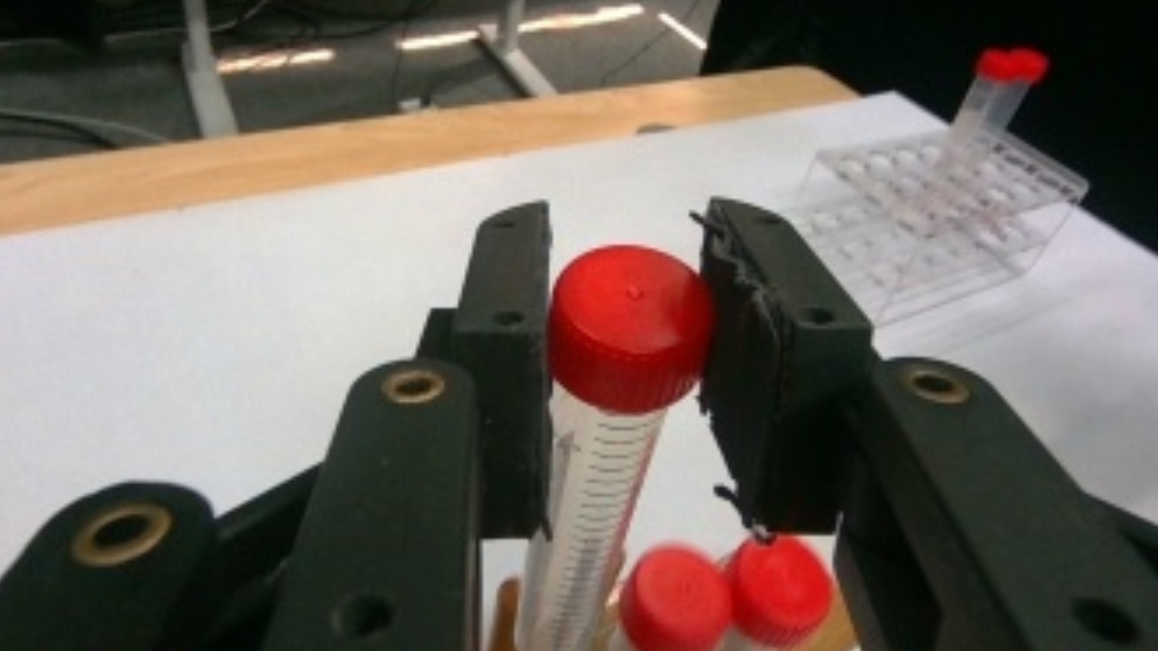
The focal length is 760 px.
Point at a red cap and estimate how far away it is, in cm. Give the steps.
Position in the image: (676, 600)
Endpoints: (620, 603), (729, 603)
Apparent span = 729 - 620 = 109 px
Actual span ≈ 2.1 cm
Distance = focal length · actual span / apparent span = 760 · 2.1 / 109 = 14.6 cm
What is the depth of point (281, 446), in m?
0.31
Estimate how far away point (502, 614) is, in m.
0.20
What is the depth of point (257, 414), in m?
0.32
